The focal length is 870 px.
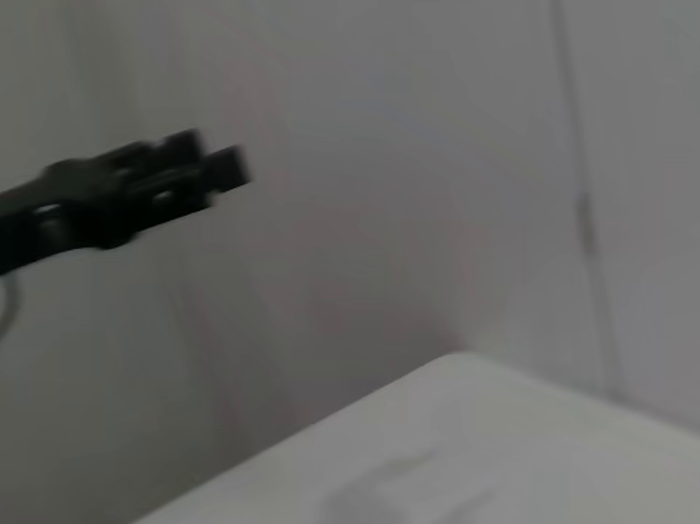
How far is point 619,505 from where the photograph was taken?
0.541 meters

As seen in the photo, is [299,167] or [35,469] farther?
[35,469]

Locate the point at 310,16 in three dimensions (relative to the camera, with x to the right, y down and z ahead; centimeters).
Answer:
(-3.5, -21.9, 78.8)

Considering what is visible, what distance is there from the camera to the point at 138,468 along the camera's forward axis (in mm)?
1379

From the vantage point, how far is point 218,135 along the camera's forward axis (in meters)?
1.055

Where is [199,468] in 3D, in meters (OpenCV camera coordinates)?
(-0.241, 0.331, 1.425)

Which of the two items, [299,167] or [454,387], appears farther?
[299,167]

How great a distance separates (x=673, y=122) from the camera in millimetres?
512

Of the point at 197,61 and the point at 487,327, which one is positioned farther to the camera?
the point at 197,61

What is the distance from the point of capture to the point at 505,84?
618 millimetres

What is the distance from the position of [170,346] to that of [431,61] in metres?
0.815

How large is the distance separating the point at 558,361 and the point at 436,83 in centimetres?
23.9

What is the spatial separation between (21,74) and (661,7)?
92.9cm

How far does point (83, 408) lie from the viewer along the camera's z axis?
4.321 ft

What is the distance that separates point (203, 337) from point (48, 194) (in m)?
0.898

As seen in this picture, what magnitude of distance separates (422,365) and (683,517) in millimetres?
366

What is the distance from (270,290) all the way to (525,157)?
0.529m

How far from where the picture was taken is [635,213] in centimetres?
56.4

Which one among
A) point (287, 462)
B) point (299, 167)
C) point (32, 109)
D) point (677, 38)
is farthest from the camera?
point (32, 109)

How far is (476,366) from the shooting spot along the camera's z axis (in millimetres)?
760

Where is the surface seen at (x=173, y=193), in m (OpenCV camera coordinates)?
(-0.092, -0.036, 0.463)

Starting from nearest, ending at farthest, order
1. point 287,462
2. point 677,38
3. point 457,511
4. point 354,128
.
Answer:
point 677,38 < point 457,511 < point 287,462 < point 354,128

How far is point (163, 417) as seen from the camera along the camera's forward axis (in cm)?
137.8
